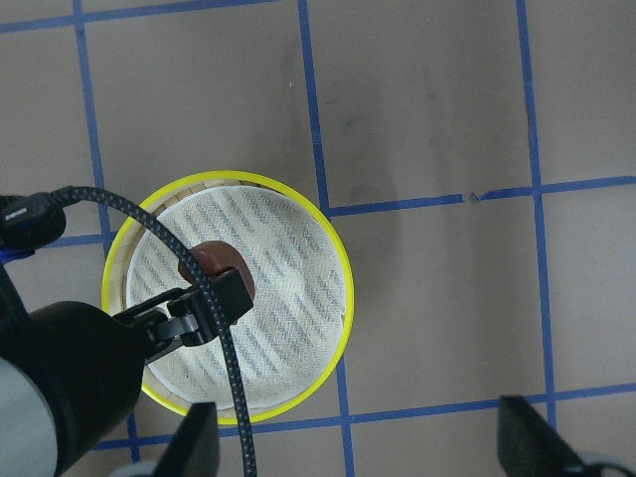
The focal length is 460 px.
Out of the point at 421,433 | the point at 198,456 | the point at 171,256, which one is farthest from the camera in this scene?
the point at 421,433

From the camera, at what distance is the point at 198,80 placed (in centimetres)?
50.1

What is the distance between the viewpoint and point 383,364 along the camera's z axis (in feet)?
1.72

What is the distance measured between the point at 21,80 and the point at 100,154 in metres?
0.12

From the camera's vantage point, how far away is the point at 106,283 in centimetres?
41.2

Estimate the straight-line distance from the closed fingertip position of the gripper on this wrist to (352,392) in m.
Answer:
0.39

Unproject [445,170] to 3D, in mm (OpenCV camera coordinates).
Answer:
(135, -72, 511)

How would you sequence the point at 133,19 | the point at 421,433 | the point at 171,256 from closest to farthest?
the point at 171,256 < the point at 133,19 < the point at 421,433

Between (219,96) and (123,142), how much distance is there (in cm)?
11.6

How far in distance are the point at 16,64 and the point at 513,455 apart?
0.59 m

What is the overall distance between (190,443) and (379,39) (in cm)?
47.6

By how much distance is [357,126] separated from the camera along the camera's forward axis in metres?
0.51

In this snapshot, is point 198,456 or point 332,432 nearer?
point 198,456

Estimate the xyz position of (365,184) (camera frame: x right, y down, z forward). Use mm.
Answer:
(46, -57, 511)

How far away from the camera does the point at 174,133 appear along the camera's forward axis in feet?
1.65

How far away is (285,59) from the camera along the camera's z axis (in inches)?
19.69

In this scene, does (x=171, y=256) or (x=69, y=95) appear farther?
(x=69, y=95)

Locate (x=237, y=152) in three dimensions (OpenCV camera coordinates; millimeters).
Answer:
(-96, -92, 506)

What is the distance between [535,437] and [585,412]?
50.7 centimetres

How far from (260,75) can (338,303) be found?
263mm

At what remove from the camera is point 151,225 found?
0.27m

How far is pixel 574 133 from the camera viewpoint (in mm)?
508

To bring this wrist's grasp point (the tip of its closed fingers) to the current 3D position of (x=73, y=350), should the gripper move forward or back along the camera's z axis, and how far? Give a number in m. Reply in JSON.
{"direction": "forward", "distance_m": 0.051}

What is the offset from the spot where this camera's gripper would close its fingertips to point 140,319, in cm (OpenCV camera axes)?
(-11.4, -1.3, 10.0)

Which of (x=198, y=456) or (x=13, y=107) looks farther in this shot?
(x=13, y=107)

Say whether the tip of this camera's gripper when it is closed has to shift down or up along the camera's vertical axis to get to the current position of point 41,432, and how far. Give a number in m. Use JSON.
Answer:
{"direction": "down", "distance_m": 0.020}

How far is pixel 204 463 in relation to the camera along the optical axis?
12.8 cm
